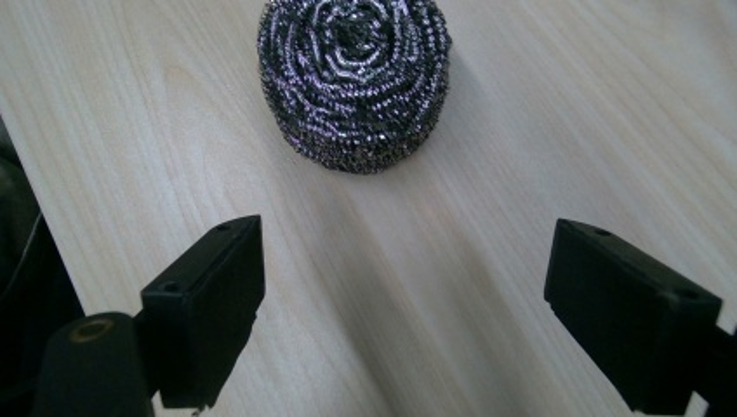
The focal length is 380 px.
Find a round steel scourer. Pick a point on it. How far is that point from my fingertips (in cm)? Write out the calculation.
Where the fingertips would meet: at (397, 230), depth ≈ 11.2 cm
Round steel scourer: at (353, 52), depth ≈ 10.3 cm
Forward = object depth - fingertip depth = 10.3 - 11.2 = -0.9 cm
Right of the fingertips ≈ -1.3 cm
Down from the fingertips ≈ -4.9 cm
Total distance = √(forward² + right² + down²) = √((-0.9)² + (-1.3)² + (-4.9)²) = 5.1 cm
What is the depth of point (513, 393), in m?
0.124
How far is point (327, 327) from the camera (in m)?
0.132
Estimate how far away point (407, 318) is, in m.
0.130
